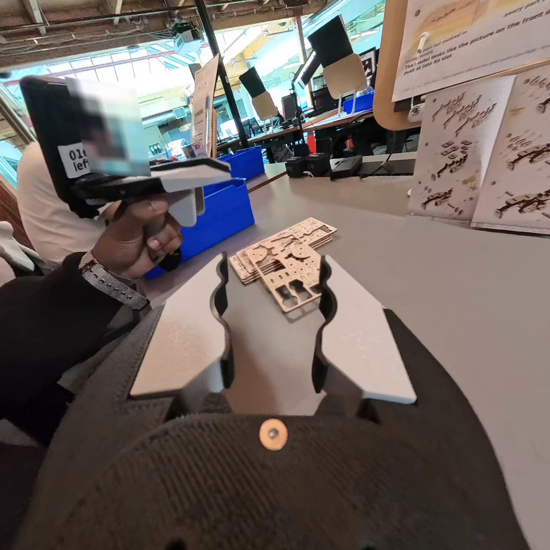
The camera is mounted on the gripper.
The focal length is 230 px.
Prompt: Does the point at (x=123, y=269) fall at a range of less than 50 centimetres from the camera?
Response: yes

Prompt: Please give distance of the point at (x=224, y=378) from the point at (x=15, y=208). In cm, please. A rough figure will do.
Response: 189 centimetres

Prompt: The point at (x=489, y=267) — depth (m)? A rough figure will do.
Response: 0.25 metres

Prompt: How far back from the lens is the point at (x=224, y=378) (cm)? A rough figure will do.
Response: 7 centimetres

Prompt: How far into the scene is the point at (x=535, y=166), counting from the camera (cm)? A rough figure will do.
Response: 25 centimetres

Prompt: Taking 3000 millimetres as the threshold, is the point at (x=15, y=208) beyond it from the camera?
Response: no

